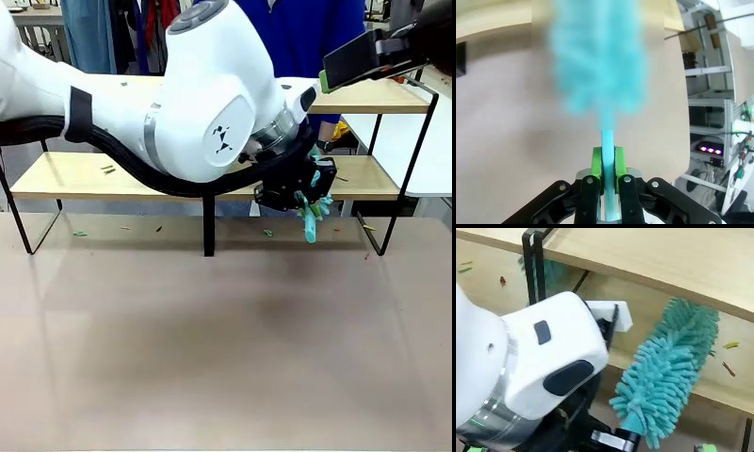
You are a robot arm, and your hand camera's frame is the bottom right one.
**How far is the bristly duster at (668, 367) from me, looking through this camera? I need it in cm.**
43.4 centimetres

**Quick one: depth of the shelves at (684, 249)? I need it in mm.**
418 millimetres

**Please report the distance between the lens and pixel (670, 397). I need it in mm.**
414 millimetres

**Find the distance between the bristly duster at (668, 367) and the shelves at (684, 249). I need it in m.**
0.148 metres

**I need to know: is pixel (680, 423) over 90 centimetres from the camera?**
No

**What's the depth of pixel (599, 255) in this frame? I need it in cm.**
39.5 centimetres

